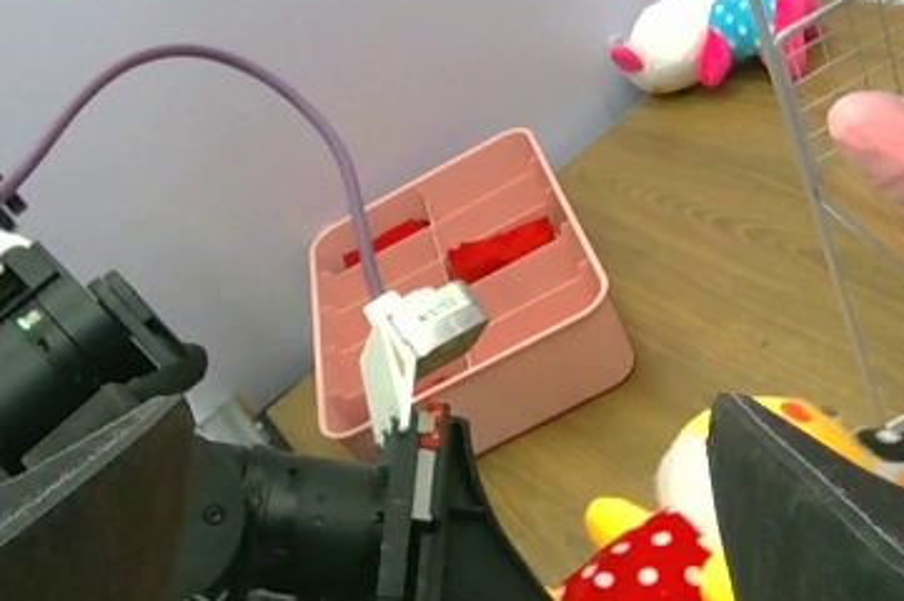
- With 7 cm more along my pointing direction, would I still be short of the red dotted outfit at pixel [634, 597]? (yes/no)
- Yes
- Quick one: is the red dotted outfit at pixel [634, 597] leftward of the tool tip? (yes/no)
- No
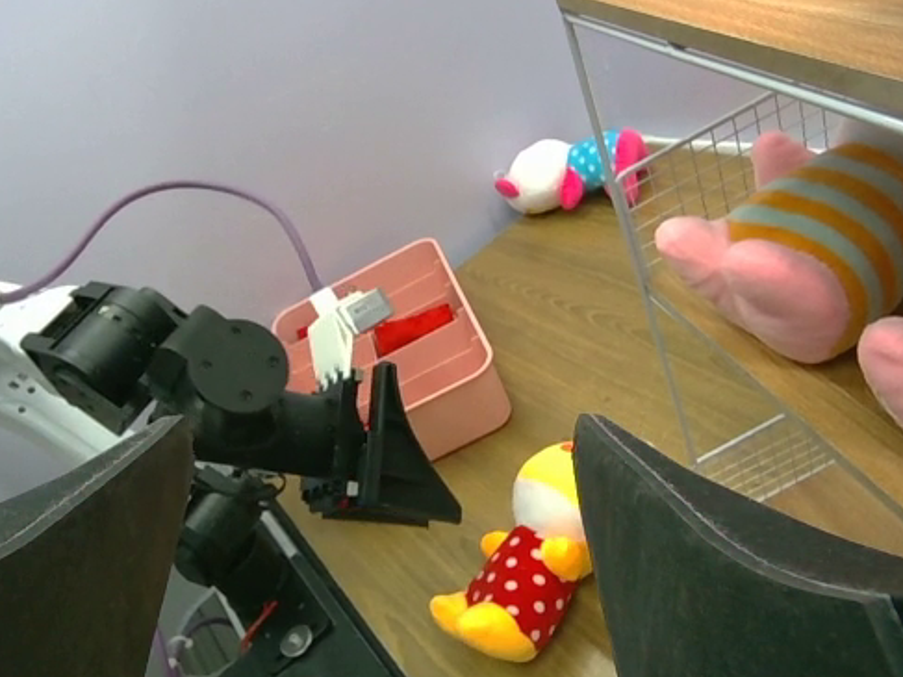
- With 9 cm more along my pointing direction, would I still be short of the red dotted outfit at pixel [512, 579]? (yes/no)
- Yes
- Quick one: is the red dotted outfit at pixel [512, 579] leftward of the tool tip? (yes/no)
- No
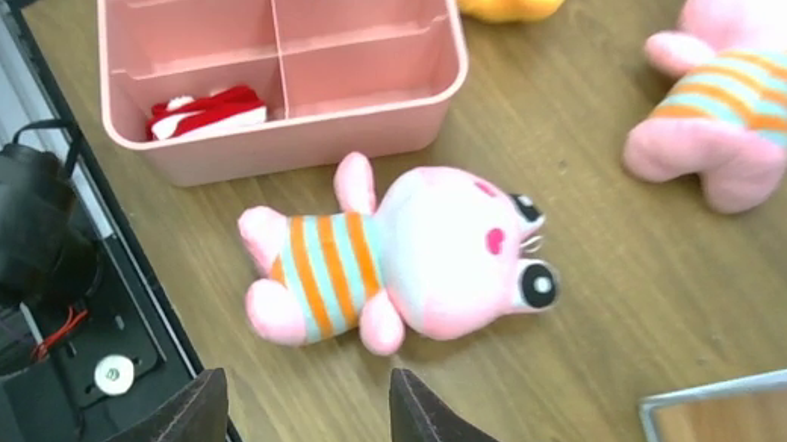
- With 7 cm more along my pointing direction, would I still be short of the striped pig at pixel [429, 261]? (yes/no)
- Yes
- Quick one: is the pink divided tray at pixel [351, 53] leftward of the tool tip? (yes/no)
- No
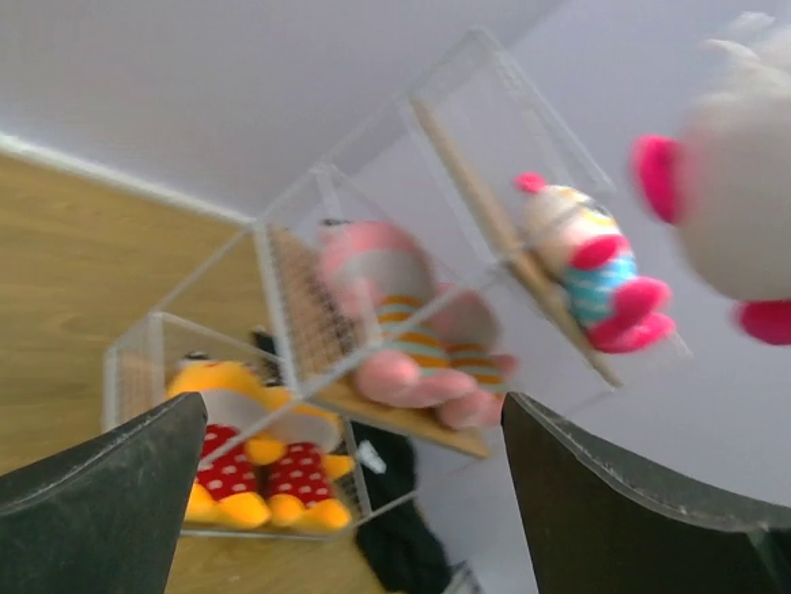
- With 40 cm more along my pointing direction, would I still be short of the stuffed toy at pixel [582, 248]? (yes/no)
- No
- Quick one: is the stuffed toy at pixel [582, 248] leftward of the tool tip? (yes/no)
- No
